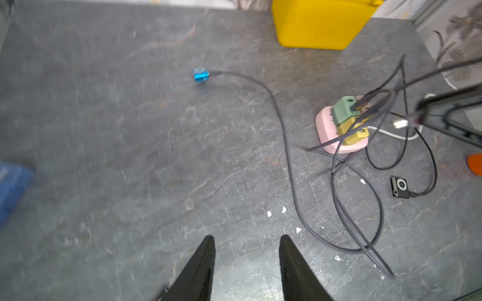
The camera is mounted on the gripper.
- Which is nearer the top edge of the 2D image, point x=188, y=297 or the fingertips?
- The fingertips are nearer the top of the 2D image than point x=188, y=297.
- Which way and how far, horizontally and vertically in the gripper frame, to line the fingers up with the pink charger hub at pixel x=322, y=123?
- Go 0.17m right and 0.03m down.
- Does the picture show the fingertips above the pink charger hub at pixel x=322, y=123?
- No.
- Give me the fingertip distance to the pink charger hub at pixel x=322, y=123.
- About 0.33m straight-line.
